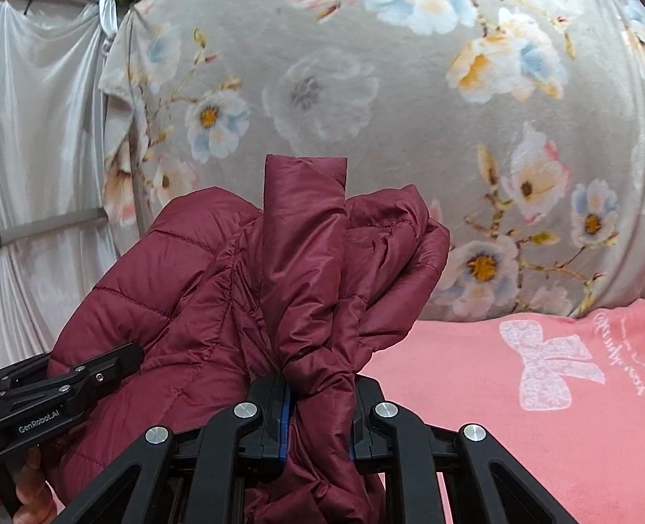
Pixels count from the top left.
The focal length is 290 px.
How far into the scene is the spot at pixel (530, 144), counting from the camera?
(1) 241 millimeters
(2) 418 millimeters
2
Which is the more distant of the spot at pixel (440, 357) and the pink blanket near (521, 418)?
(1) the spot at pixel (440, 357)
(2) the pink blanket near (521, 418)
1
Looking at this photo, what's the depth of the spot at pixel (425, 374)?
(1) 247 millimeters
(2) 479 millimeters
2
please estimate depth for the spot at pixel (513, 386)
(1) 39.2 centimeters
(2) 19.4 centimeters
1
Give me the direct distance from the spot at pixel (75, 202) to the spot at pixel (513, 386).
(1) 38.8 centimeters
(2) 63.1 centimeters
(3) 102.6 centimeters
3
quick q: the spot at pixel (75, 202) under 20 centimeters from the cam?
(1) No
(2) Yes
1
